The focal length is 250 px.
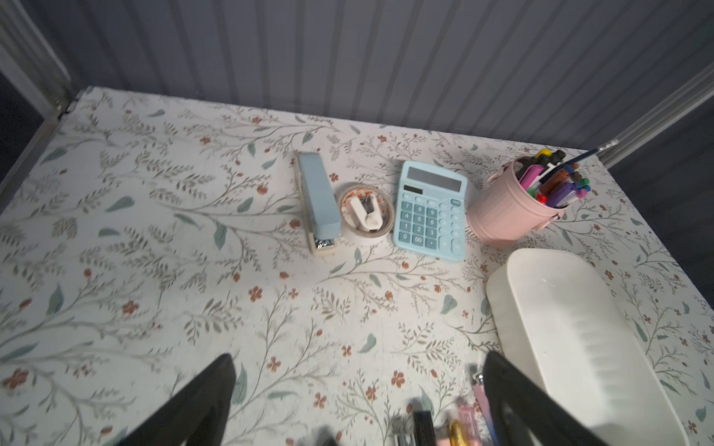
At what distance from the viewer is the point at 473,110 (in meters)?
0.533

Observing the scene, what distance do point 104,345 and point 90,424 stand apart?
62 mm

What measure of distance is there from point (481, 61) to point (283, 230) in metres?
0.442

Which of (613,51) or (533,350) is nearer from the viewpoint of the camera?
(533,350)

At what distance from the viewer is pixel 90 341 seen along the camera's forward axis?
250 millimetres

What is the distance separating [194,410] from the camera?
0.072 metres

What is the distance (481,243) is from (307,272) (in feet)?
0.967

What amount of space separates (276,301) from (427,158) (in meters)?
0.372

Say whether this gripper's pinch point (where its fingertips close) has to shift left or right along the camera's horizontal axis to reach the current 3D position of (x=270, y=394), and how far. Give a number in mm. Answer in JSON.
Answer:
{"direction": "left", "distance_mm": 90}

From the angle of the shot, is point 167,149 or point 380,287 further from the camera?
point 167,149

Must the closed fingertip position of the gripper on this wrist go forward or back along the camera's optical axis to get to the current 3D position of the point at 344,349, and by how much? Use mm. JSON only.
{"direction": "forward", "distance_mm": 203}

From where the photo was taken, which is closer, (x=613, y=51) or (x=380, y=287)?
(x=380, y=287)

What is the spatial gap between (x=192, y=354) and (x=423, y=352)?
265 mm

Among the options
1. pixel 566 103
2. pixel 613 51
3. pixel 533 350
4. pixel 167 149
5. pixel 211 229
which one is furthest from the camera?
pixel 566 103

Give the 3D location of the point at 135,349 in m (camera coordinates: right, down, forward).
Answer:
(-0.226, 0.121, 0.255)

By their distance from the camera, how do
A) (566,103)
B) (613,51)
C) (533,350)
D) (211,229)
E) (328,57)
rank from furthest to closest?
(566,103) → (613,51) → (328,57) → (211,229) → (533,350)

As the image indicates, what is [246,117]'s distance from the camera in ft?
1.458

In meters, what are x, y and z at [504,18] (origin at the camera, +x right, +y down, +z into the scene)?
(0.235, -0.305, 0.396)

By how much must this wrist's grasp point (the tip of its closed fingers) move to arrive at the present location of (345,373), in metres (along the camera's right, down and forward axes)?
(-0.013, 0.111, 0.191)

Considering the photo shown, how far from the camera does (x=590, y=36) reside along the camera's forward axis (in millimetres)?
430

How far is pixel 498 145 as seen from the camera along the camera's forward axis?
22.77 inches

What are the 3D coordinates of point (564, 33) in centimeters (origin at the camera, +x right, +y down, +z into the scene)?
(35.1, -30.0, 42.2)

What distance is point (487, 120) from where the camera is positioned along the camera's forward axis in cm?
55.6

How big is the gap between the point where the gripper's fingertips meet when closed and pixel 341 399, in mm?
221

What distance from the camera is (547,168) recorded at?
339 mm

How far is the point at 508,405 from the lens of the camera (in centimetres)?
8.0

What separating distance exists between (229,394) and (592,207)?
0.723 metres
